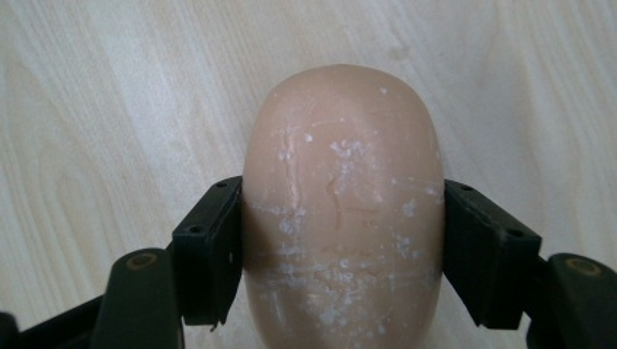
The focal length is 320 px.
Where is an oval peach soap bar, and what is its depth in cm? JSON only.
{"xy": [344, 179], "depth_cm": 6.7}
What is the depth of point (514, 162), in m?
0.12
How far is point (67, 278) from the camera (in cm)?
12.7
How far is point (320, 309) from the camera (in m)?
0.07
